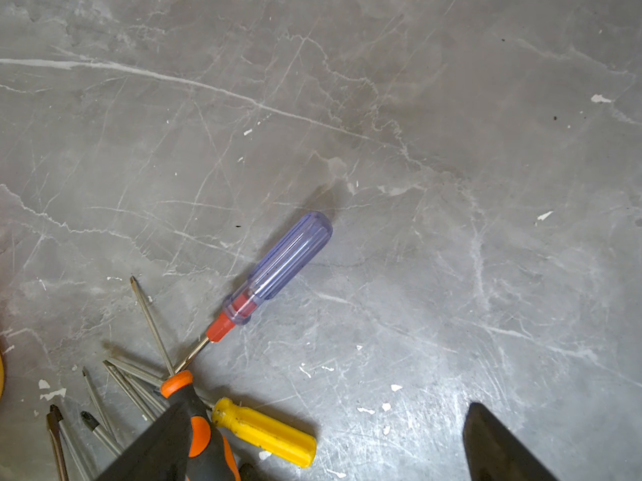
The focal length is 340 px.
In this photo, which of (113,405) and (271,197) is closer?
(271,197)

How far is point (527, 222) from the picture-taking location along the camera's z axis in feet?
0.654

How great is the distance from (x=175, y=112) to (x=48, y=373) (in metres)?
0.203

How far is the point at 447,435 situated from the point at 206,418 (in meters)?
0.146

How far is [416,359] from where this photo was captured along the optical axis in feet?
0.691

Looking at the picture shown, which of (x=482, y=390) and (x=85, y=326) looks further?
(x=85, y=326)

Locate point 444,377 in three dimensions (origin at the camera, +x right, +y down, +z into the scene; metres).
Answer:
(0.074, 0.076, 0.208)

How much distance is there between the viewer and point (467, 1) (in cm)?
20.0

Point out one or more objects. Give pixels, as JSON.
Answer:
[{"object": "clear blue-handled screwdriver", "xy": [282, 258]}]

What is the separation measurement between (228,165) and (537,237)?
0.195 metres

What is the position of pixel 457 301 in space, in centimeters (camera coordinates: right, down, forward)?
(8.2, 3.4, 20.6)

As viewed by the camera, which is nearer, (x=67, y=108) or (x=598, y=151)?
(x=598, y=151)

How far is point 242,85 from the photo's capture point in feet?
0.729

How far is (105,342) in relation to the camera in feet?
0.792

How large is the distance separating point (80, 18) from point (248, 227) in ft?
0.639

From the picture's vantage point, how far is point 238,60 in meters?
0.222

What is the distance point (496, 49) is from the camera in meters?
0.199

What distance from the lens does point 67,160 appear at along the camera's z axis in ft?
0.797
